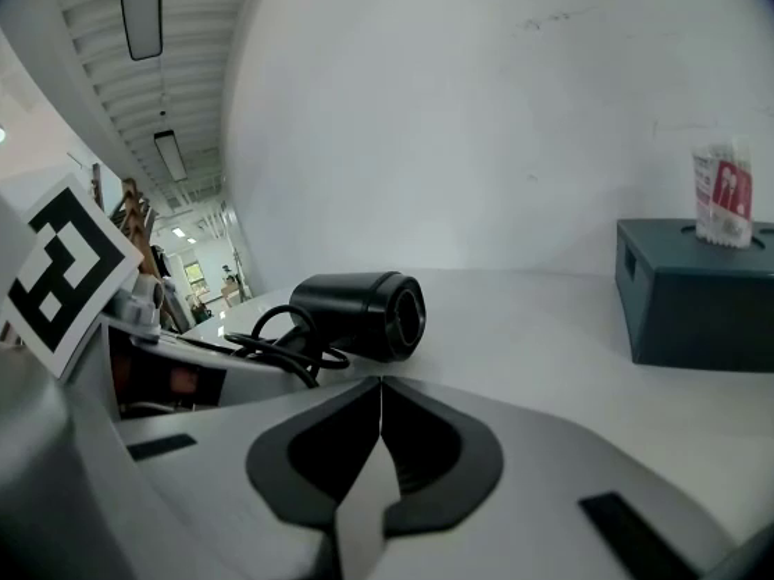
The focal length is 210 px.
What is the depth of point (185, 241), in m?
2.99
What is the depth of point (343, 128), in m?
0.42
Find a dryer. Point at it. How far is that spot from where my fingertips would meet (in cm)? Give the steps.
Where the fingertips would meet: at (366, 368), depth ≈ 10.7 cm
Dryer: at (356, 312), depth ≈ 14.8 cm
Ahead = object depth − fingertip depth = 14.8 − 10.7 = 4.1 cm
Right of the fingertips ≈ -0.9 cm
Down from the fingertips ≈ -2.3 cm
Distance = √(ahead² + right² + down²) = √(4.1² + (-0.9)² + (-2.3)²) = 4.8 cm
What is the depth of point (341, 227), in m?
0.57
